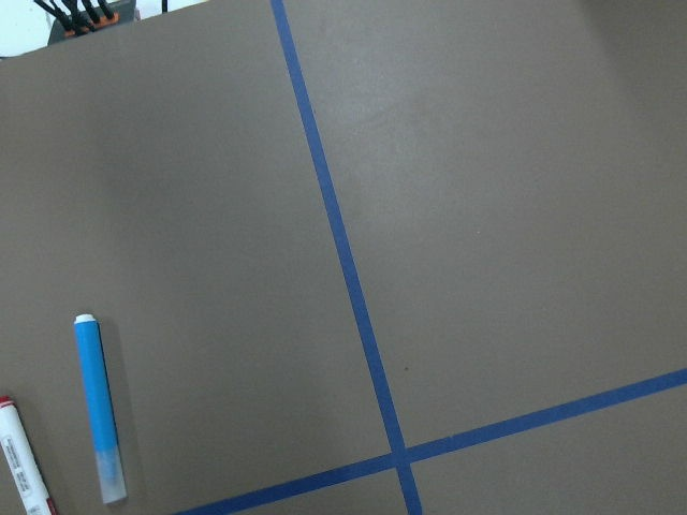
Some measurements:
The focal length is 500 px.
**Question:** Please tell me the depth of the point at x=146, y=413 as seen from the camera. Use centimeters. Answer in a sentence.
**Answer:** The estimated depth of the point at x=146, y=413 from the camera is 36 centimetres.

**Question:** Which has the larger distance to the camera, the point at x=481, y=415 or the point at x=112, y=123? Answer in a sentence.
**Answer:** Of the two, the point at x=481, y=415 and the point at x=112, y=123, the farther is the point at x=112, y=123.

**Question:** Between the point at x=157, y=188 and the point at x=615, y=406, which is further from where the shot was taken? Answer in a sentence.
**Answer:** Of the point at x=615, y=406 and the point at x=157, y=188, the one with the larger depth is the point at x=157, y=188.

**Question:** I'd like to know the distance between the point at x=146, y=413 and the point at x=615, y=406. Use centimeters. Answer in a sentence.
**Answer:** Between the point at x=146, y=413 and the point at x=615, y=406, the distance is 33 centimetres.

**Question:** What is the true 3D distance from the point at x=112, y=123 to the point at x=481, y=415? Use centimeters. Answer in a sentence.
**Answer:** As the crow flies, the point at x=112, y=123 to the point at x=481, y=415 is 37 centimetres.

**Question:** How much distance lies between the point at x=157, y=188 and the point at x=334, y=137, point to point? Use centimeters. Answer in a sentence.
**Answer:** A string stretched from the point at x=157, y=188 to the point at x=334, y=137 would measure 15 centimetres.

